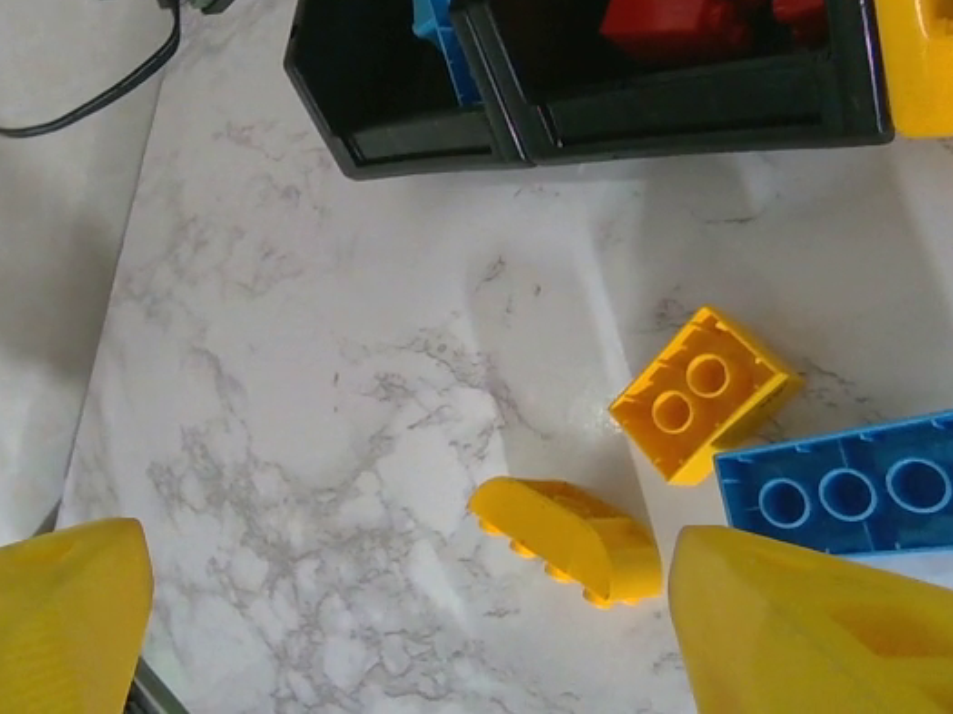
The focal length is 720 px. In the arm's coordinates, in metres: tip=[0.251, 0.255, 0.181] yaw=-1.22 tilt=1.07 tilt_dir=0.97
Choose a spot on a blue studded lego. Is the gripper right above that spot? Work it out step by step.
Blue studded lego: pixel (852, 502)
Spot straight below the gripper: (845, 562)
Offset right in the image ≈ 0.011 m
Offset up in the image ≈ 0.014 m
Image right, in the arm's axes = (cos(yaw), sin(yaw)) = (cos(-1.22), sin(-1.22)) = (0.344, -0.939)
Image up, in the arm's axes = (-sin(yaw), cos(yaw)) = (0.939, 0.344)
Move = offset right × image right + offset up × image up = 0.011 × (0.344, -0.939) + 0.014 × (0.939, 0.344) = (0.017, -0.006) m
New position = tip + move = (0.251, 0.255) + (0.017, -0.006) = (0.268, 0.249) m
Length of the move = √(0.017² + (-0.006)²) = 0.018 m
Lined up (within 0.02 m)? 0.018 < 0.02, so yes
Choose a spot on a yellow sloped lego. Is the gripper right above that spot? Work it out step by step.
Yellow sloped lego: pixel (565, 538)
Spot straight below the gripper: (845, 562)
Offset right in the image ≈ -0.071 m
Offset up in the image ≈ 0.007 m
Image right, in the arm's axes = (cos(yaw), sin(yaw)) = (cos(-1.22), sin(-1.22)) = (0.344, -0.939)
Image up, in the arm's axes = (-sin(yaw), cos(yaw)) = (0.939, 0.344)
Move = offset right × image right + offset up × image up = -0.071 × (0.344, -0.939) + 0.007 × (0.939, 0.344) = (-0.018, 0.069) m
New position = tip + move = (0.251, 0.255) + (-0.018, 0.069) = (0.233, 0.324) m
Length of the move = √((-0.018)² + 0.069²) = 0.071 m
Lined up (within 0.02 m)? 0.071 ≥ 0.02, so no
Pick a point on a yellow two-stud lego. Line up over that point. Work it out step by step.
Yellow two-stud lego: pixel (705, 393)
Spot straight below the gripper: (845, 562)
Offset right in the image ≈ -0.023 m
Offset up in the image ≈ 0.048 m
Image right, in the arm's axes = (cos(yaw), sin(yaw)) = (cos(-1.22), sin(-1.22)) = (0.344, -0.939)
Image up, in the arm's axes = (-sin(yaw), cos(yaw)) = (0.939, 0.344)
Move = offset right × image right + offset up × image up = -0.023 × (0.344, -0.939) + 0.048 × (0.939, 0.344) = (0.037, 0.038) m
New position = tip + move = (0.251, 0.255) + (0.037, 0.038) = (0.288, 0.293) m
Length of the move = √(0.037² + 0.038²) = 0.053 m
Lined up before the move (within 0.02 m)? 0.053 ≥ 0.02, so no
